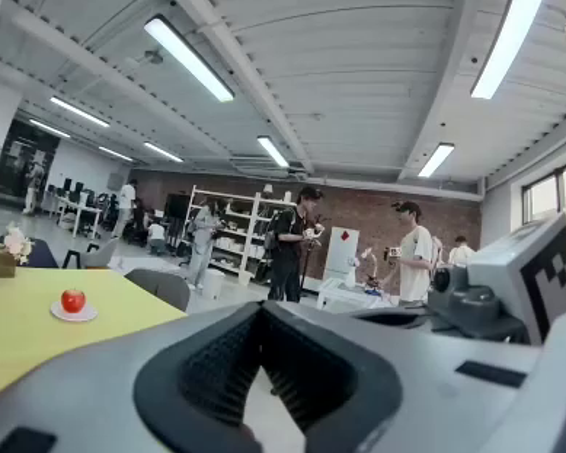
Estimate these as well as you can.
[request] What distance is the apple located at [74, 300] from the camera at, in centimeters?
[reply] I'd estimate 50.7 cm.
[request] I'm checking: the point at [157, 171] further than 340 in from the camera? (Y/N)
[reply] N
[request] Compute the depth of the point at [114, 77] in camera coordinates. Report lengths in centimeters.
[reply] The camera is 213.5 cm from the point at [114, 77].
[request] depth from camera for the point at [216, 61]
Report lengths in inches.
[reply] Maybe 79.8 in.
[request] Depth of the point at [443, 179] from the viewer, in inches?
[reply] It's about 162.3 in away.
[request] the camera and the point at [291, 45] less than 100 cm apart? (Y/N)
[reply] N
